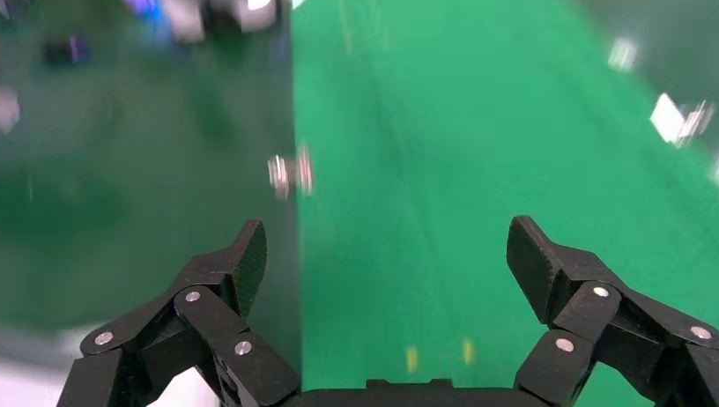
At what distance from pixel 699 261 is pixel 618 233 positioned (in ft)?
0.279

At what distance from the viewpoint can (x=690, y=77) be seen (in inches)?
23.31

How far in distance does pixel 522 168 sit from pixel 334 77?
37.2 cm

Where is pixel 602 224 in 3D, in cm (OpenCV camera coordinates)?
(30.6, 2.6, 47.8)

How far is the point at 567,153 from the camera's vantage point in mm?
544

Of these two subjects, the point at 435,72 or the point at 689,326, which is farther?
the point at 435,72

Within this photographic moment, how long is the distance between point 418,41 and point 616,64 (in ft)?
1.120

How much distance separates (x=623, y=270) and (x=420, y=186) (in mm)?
266

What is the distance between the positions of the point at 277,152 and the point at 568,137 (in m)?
0.446

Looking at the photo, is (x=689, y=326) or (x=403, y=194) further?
(x=403, y=194)

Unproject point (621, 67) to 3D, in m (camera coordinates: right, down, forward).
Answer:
(0.432, -0.224, 0.624)

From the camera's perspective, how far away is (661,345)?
8.8 centimetres

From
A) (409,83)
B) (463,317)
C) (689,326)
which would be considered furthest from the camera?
(409,83)

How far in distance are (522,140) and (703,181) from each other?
22.8cm

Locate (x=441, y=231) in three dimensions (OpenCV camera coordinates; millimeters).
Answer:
(107, 36, 502)

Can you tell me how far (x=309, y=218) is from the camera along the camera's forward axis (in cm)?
54.2

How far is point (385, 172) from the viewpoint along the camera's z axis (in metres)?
0.570

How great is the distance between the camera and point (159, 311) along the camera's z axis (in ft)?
0.323

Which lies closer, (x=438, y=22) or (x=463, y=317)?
(x=463, y=317)

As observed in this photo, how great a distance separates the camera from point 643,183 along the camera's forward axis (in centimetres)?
50.1

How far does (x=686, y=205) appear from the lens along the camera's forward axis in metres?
0.475

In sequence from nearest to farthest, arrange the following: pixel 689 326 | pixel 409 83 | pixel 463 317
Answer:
pixel 689 326
pixel 463 317
pixel 409 83

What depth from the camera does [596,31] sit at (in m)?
0.683
